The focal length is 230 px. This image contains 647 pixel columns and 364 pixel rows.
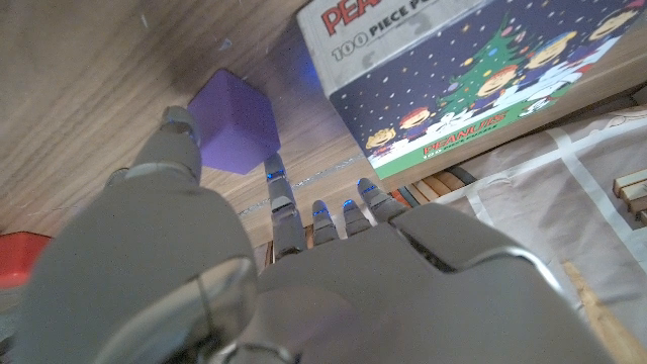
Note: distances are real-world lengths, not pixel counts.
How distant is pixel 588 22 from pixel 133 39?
21.8 cm

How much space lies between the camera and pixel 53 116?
13.2cm

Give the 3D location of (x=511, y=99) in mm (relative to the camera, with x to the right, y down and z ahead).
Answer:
(134, -56, 157)

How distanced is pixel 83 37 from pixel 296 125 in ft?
0.442

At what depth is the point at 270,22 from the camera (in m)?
0.120

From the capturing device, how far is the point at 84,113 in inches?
5.35

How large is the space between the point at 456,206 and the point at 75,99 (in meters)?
0.533

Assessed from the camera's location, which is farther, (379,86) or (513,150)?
(513,150)

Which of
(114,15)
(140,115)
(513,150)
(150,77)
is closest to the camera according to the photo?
(114,15)

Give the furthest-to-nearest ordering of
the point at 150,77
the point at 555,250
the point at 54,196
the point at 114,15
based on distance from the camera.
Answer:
the point at 555,250 → the point at 54,196 → the point at 150,77 → the point at 114,15

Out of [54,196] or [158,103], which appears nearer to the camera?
[158,103]

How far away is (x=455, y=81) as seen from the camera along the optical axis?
0.118 metres

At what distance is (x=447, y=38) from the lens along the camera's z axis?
0.091m

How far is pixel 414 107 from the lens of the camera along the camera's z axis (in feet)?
0.426

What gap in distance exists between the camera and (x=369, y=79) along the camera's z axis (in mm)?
99

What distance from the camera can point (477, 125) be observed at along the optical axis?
182mm

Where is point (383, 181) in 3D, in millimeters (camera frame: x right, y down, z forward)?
(127, -10, 441)

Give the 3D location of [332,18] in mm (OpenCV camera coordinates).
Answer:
(6, -73, 106)

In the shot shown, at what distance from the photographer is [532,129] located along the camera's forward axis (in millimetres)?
420

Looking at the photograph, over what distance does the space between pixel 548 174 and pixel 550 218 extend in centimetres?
7.2

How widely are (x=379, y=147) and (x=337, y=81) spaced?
0.074 metres

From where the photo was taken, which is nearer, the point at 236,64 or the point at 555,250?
the point at 236,64

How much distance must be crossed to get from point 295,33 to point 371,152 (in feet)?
0.279
